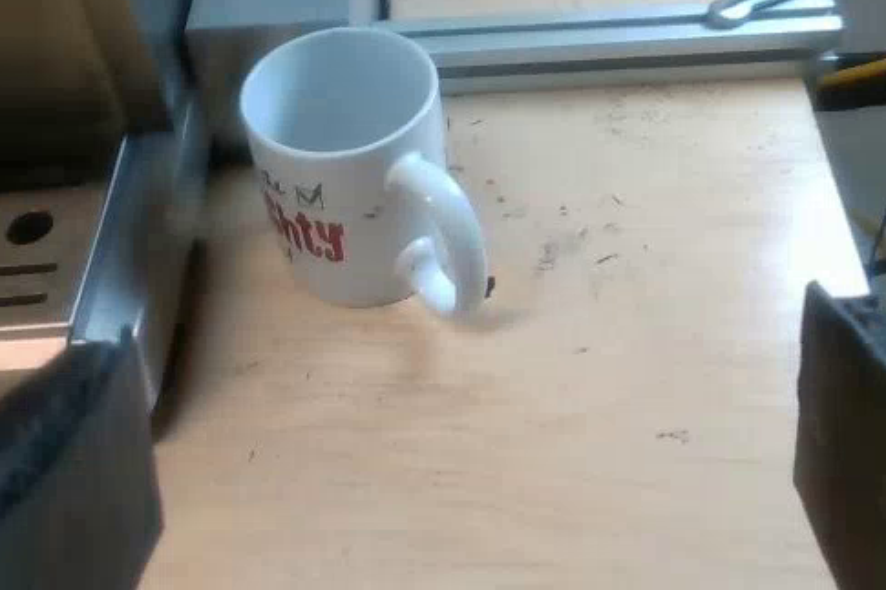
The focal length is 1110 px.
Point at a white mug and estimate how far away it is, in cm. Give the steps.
Location: (373, 221)
Endpoints: (320, 31), (396, 298)
Size in the image = √((396 - 320)² + (298 - 31)²) = 278 px
Real size ≈ 12.0 cm
Depth = focal length × real size / size in the image = 1110 × 12.0 / 278 = 47.9 cm
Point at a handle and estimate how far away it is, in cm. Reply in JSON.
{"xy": [455, 291], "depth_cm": 44.7}
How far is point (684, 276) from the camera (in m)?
0.488
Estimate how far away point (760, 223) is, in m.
0.506
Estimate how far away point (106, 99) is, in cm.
49.0
